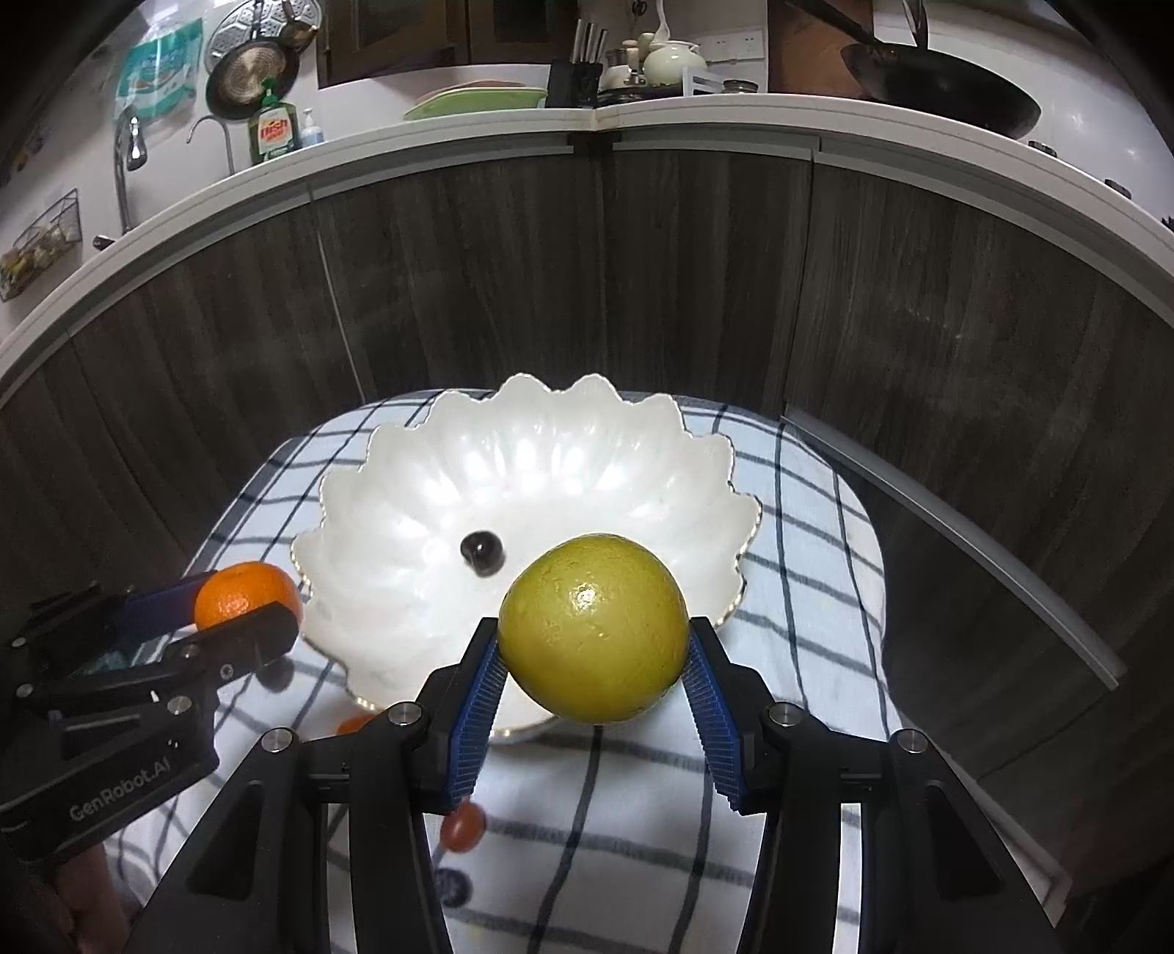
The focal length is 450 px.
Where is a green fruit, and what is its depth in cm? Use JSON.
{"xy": [593, 624], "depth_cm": 9.2}
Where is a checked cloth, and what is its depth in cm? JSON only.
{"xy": [609, 846], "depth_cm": 17.0}
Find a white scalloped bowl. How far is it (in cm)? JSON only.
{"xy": [536, 465], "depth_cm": 35.9}
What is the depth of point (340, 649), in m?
0.20
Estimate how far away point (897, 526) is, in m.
0.45
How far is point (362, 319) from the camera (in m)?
0.53
